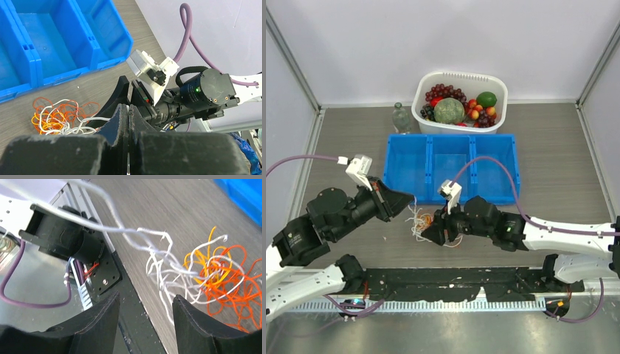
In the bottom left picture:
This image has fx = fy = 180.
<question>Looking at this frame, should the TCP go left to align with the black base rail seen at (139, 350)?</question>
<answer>yes</answer>
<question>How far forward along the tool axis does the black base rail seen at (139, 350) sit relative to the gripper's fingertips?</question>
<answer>1.8 centimetres</answer>
